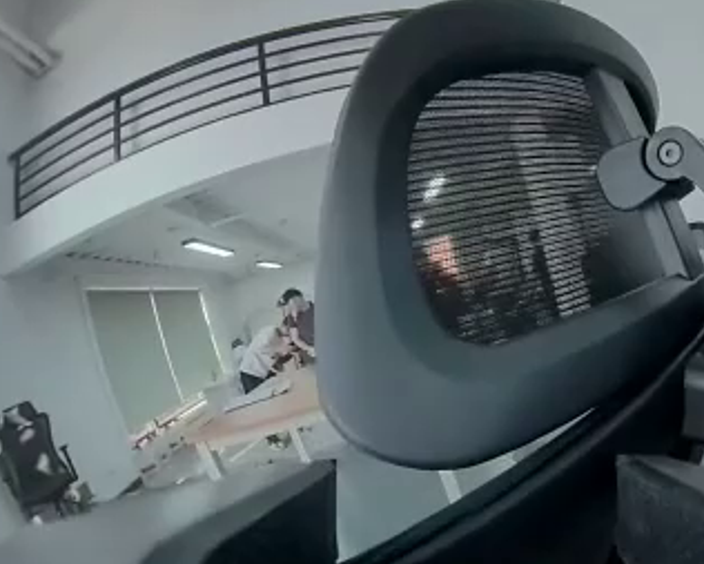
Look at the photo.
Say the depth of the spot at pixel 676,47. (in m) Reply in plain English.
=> 1.45 m from the camera.
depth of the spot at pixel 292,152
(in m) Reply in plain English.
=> Somewhere near 2.80 m.
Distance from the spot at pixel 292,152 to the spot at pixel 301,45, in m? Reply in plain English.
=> Estimated: 1.17 m.
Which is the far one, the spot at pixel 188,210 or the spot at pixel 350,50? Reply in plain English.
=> Probably the spot at pixel 188,210.
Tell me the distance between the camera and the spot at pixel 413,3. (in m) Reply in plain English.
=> About 2.94 m from the camera.
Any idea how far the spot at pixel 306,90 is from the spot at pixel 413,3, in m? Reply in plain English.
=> About 1.46 m, straight-line.
